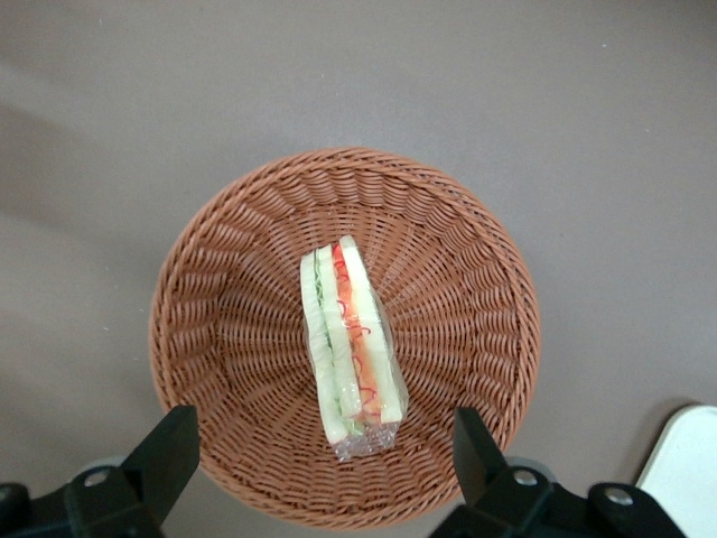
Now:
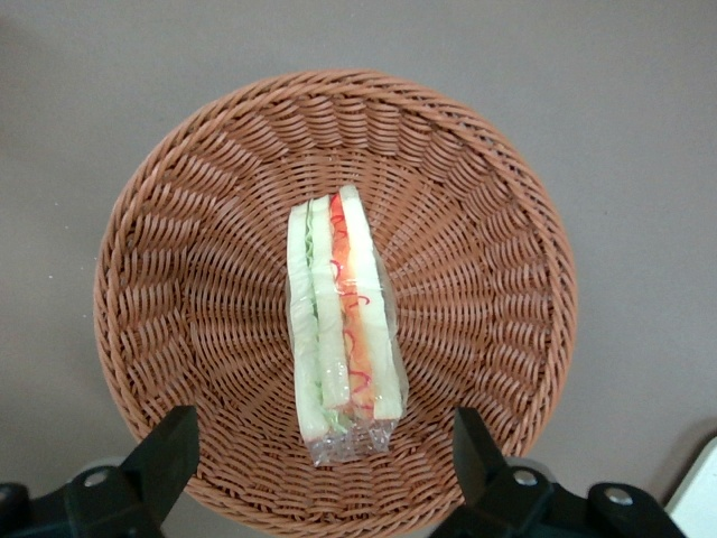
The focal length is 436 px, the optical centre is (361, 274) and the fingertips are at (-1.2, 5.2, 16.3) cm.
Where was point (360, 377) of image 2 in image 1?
[368, 392]
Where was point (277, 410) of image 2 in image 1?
[302, 424]
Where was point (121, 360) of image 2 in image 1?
[174, 393]
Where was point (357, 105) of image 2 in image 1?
[348, 174]
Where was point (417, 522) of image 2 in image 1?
[426, 506]
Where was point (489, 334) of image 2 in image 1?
[473, 345]
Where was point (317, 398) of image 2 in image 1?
[337, 411]
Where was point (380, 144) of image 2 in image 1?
[369, 198]
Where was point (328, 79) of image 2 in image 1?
[323, 156]
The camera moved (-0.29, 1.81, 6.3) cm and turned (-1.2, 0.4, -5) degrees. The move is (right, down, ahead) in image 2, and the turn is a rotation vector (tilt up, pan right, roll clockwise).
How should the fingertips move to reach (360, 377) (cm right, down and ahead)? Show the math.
Match in image 1: (368, 392)
Lens distortion: small
Without the rotation = (368, 392) rotated by (1.2, -0.4, 5) degrees = (355, 382)
Shift in x = 355 − 360 = -5 px, too small to triangulate
Estimated depth ≈ 19.9 cm
Right of the camera = (x − centre x) × depth ÷ focal length = (360 − 361) × 19.9 ÷ 436 = 0.0 cm
Down from the camera = (y − centre y) × depth ÷ focal length = (377 − 274) × 19.9 ÷ 436 = 4.7 cm
Offset = (right, down, depth) − fingertips = (0.0, 4.7, 19.9) − (-1.2, 5.2, 16.3) = (1.2, -0.5, 3.6) cm
Would the fingertips close on that exact spot? no
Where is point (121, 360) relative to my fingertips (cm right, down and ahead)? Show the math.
Match in image 1: (174, 393)
Lens distortion: small
Without the rotation = (174, 393) rotated by (1.2, -0.4, 5) degrees = (162, 367)
Shift in x = 162 − 121 = 41 px
Pixels from centre = 162 − 361 = -199 px
Depth = (focal length × move right − pixels from centre × move ahead) ÷ shift = (436 × (-0.29) − (-199) × 6.3) ÷ 41 = (-126.44 − (-1253.7)) ÷ 41 = 1127.26 ÷ 41 = 27.5 cm
Right of the camera ≈ -15.3 cm
Down from the camera ≈ 5.4 cm
Offset = (right, down, depth) − fingertips = (-15.3, 5.4, 27.5) − (-1.2, 5.2, 16.3) = (-14.1, 0.2, 11.2) cm
Would the fingertips close on that exact spot? no
